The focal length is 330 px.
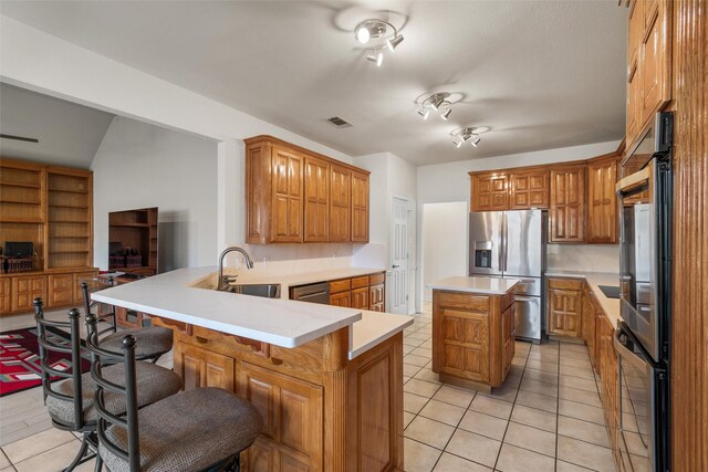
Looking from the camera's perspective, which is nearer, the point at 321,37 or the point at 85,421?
the point at 85,421

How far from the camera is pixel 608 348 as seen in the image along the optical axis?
2.04m

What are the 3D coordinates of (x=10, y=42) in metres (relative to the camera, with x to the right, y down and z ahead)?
(-2.20, -1.24, 2.10)

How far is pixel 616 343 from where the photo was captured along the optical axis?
5.00 feet

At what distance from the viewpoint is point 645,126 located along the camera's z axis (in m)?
1.18

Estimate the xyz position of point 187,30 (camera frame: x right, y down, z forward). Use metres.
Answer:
(-1.12, -1.38, 2.21)

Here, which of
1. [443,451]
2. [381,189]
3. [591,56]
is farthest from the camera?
[381,189]

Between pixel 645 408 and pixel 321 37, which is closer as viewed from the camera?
pixel 645 408

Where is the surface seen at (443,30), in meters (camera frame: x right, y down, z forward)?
(0.60, -1.38, 2.19)

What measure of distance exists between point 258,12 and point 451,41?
1315 mm

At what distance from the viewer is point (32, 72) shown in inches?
86.4

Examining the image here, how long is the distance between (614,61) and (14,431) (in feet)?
17.0

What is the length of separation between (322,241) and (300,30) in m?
2.58

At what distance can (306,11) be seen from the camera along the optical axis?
6.64 ft

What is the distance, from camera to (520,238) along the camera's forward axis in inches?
175

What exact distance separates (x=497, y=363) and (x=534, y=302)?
1915 mm

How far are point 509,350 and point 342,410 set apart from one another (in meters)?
2.45

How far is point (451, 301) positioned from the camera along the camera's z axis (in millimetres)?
2965

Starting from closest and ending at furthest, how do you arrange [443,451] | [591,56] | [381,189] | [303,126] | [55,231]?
[443,451] → [591,56] → [303,126] → [381,189] → [55,231]

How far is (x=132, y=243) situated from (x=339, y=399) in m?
5.16

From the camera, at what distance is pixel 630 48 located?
1569 millimetres

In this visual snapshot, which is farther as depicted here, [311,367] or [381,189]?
[381,189]

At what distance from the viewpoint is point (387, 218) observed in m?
5.18
